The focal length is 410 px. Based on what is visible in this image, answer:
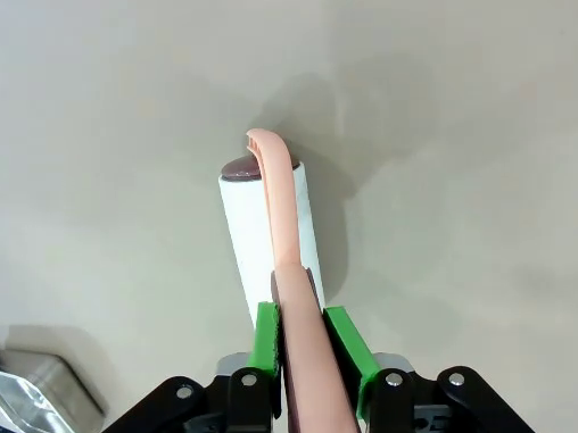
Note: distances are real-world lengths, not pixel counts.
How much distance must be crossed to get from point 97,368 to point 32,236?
0.506ft

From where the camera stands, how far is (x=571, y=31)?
0.149 metres

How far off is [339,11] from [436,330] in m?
0.194

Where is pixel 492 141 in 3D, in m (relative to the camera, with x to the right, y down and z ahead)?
(0.100, -0.038, 0.185)

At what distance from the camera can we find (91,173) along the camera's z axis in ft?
0.869

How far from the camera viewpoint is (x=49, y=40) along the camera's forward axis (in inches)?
8.99

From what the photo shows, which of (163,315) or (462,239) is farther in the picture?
(163,315)

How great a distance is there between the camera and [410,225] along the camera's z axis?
21.8 centimetres

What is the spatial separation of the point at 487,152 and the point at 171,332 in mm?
261

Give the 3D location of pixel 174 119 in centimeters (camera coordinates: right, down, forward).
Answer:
(-6.7, -5.6, 22.9)

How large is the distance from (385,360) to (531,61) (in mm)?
153

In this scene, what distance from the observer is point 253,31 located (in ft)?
0.640

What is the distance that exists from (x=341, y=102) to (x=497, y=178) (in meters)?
0.089

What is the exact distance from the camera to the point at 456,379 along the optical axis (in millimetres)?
101

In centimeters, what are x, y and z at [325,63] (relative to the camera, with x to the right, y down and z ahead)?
(1.7, -7.6, 19.3)

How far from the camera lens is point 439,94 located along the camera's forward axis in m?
0.184

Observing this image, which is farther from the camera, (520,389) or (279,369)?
(520,389)

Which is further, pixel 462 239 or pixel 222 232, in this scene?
pixel 222 232

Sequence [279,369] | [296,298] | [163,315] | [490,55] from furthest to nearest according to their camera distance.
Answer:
1. [163,315]
2. [490,55]
3. [296,298]
4. [279,369]

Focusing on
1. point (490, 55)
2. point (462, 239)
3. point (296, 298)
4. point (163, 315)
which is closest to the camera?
point (296, 298)

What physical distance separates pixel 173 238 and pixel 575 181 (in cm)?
24.5

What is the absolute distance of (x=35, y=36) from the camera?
23.0 centimetres

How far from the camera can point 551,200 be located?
0.617ft
